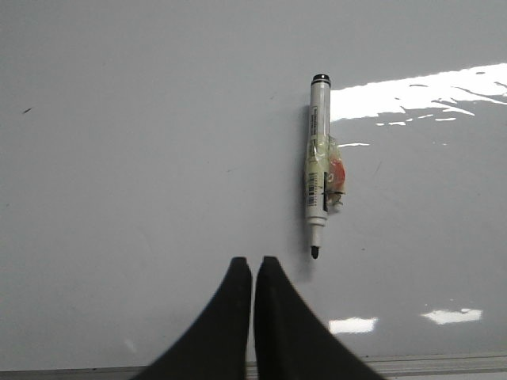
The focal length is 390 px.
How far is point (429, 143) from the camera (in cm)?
29.7
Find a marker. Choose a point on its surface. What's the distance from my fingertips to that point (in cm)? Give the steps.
Where the fingertips would meet: at (252, 285), depth ≈ 11.6 cm
Marker: at (318, 160), depth ≈ 27.4 cm
Ahead = object depth − fingertip depth = 27.4 − 11.6 = 15.8 cm
Right of the fingertips ≈ 4.5 cm
Down from the fingertips ≈ -4.3 cm
Straight-line distance = √(ahead² + right² + down²) = √(15.8² + 4.5² + (-4.3)²) = 17.0 cm
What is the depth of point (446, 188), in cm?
28.4
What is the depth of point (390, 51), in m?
0.329
